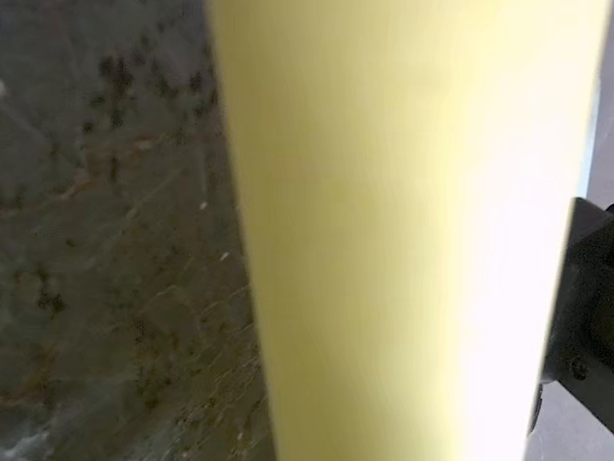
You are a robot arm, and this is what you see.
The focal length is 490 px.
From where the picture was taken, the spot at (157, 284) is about 0.107 m away.
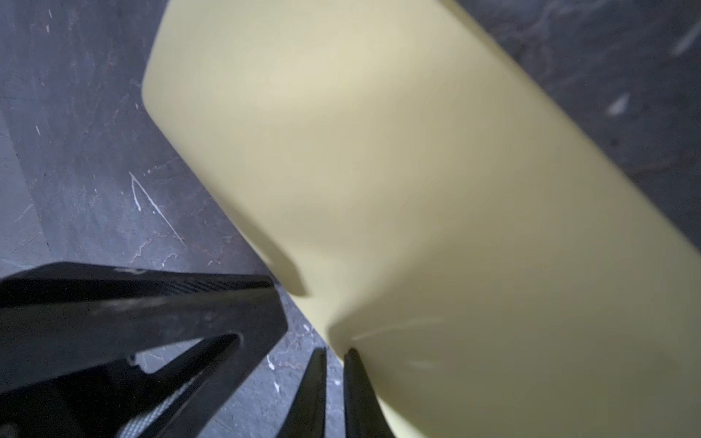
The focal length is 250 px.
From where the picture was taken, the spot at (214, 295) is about 0.073 m away.
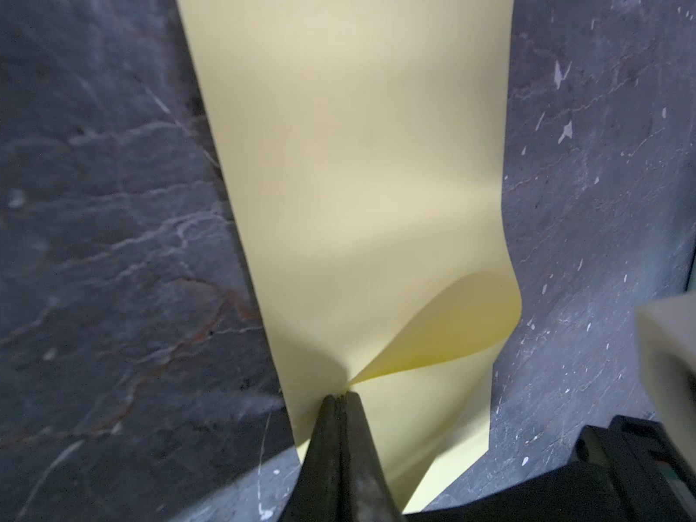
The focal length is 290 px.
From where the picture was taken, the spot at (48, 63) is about 0.044 m away.
